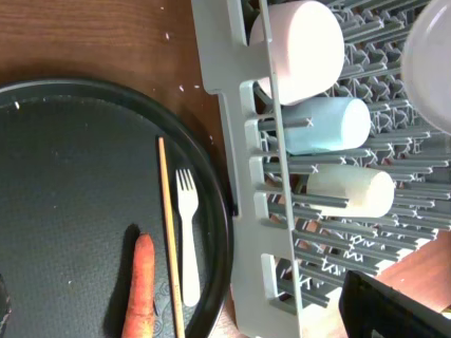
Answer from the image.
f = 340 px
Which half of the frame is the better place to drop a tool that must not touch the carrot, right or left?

right

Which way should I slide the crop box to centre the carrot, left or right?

left

